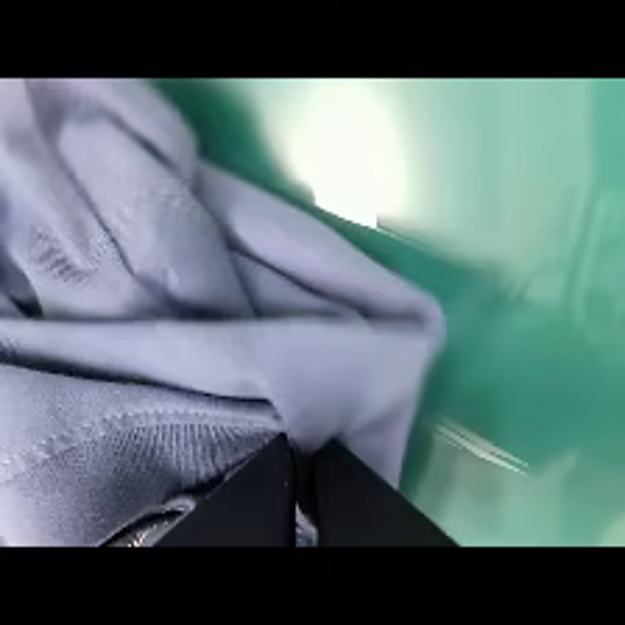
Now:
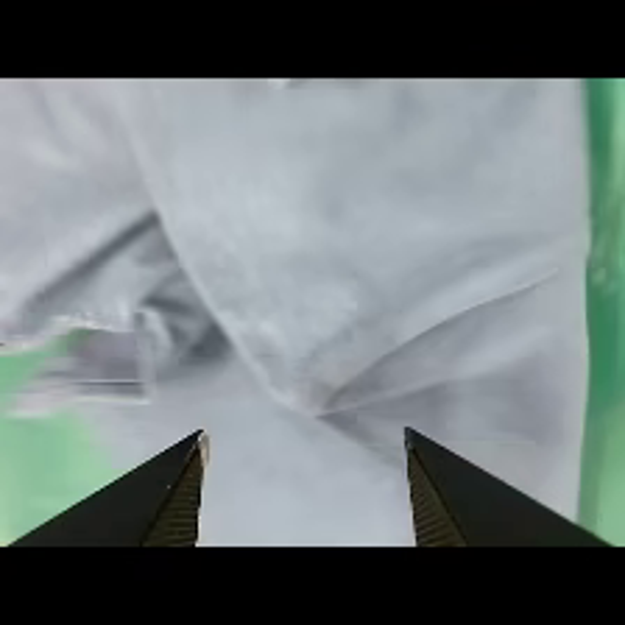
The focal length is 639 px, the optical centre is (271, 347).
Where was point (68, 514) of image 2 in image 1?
on the gripper
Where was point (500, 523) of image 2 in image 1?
on the gripper
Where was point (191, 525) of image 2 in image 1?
on the gripper
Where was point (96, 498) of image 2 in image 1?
on the gripper
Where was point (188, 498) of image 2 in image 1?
on the gripper
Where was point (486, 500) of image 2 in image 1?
on the gripper
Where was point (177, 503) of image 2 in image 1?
on the gripper
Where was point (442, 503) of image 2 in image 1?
on the gripper
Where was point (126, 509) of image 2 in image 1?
on the gripper
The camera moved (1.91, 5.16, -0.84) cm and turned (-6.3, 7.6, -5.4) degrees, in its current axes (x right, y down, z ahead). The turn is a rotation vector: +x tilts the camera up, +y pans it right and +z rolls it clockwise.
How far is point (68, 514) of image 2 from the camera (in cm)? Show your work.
In image 1: it moves with the camera, so can't triangulate
Estimated depth ≈ 11.7 cm
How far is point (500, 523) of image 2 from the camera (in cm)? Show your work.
In image 1: it moves with the camera, so can't triangulate
Estimated depth ≈ 11.1 cm
